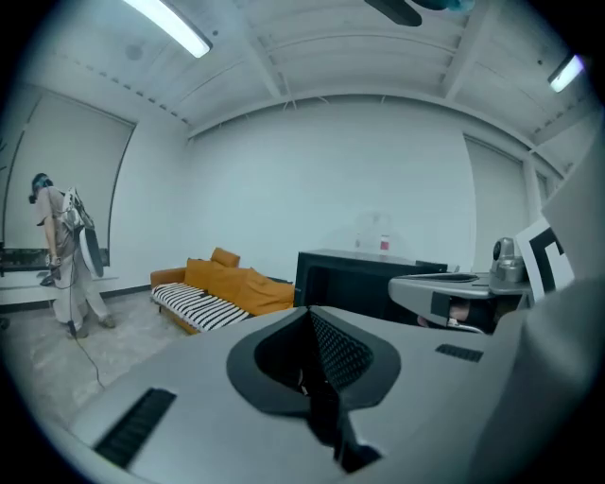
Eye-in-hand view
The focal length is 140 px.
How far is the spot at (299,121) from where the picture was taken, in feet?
4.4
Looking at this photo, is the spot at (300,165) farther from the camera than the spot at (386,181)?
Yes.
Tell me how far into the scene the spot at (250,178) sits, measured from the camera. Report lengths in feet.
4.8
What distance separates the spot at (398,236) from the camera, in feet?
3.4
